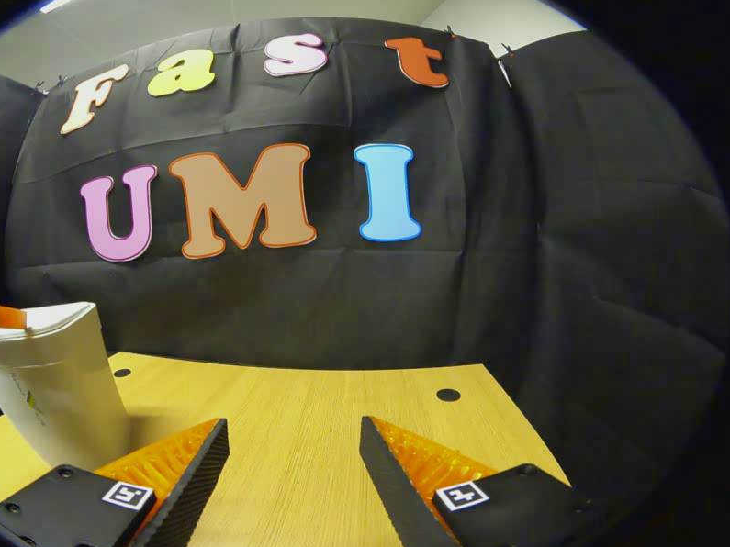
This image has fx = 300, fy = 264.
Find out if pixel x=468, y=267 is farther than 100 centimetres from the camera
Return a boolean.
False

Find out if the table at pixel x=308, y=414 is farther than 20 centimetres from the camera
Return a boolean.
True

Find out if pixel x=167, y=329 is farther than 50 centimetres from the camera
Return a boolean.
True

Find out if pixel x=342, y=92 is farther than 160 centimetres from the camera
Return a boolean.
False

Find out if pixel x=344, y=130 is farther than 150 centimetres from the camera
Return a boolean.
False

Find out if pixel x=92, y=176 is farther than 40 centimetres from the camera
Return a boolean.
True

